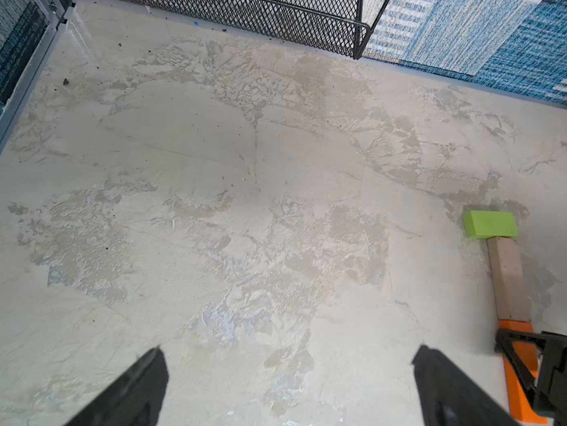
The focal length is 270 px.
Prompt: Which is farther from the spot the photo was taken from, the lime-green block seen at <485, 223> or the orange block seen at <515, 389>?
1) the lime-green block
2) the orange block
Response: 1) the lime-green block

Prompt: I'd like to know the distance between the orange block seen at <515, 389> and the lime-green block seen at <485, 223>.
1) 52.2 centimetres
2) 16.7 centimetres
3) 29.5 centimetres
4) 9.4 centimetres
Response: 2) 16.7 centimetres

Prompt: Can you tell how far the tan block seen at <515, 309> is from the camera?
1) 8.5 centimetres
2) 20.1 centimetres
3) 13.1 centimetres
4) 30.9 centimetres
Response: 4) 30.9 centimetres

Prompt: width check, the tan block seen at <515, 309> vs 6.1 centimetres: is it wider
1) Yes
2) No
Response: 2) No

